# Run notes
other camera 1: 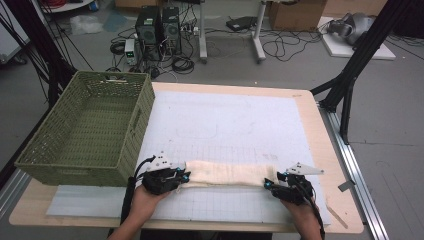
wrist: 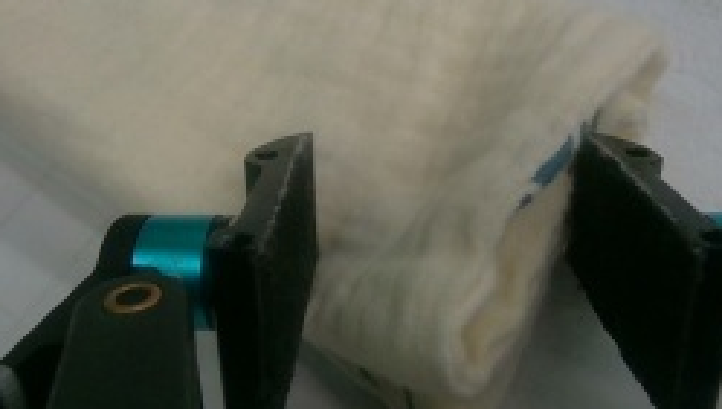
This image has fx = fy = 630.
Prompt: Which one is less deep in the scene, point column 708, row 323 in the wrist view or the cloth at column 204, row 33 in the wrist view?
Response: point column 708, row 323 in the wrist view

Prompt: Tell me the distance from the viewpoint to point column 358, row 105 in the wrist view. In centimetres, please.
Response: 10.1

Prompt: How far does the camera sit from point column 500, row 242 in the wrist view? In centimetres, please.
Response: 7.8

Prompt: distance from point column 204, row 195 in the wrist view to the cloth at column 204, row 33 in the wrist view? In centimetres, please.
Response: 3.4

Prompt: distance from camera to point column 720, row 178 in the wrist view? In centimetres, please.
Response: 10.9

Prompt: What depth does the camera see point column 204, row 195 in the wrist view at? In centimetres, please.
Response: 9.7

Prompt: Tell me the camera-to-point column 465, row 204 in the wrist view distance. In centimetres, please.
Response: 8.2

